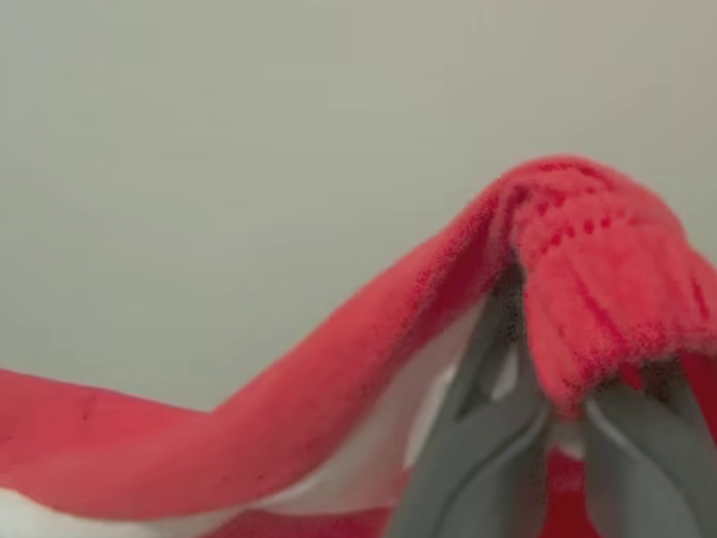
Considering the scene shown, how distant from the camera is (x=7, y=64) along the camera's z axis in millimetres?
725

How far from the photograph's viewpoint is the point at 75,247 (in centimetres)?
84.8

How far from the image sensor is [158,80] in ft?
2.162

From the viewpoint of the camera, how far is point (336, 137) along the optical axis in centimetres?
61.2

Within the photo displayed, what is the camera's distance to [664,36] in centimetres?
44.5

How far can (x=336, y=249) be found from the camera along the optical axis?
68.5cm

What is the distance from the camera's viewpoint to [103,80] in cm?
68.7

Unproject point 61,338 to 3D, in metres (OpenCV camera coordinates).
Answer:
(-0.290, 0.067, 0.966)

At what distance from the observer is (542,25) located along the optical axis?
479mm

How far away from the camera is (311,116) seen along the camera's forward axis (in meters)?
0.609
